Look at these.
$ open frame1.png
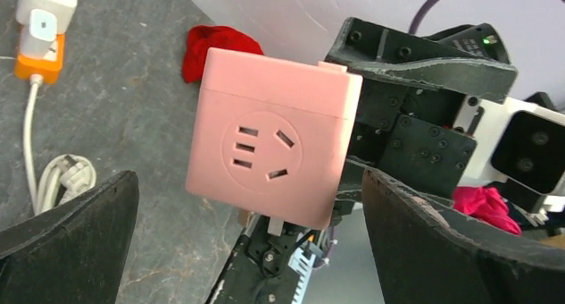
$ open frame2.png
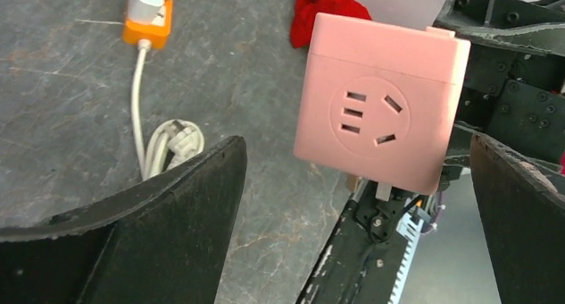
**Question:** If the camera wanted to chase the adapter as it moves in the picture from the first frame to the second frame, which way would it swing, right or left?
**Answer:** right

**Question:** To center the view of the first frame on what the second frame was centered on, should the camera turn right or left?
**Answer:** left

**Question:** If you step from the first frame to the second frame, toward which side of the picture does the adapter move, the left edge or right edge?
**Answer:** right edge

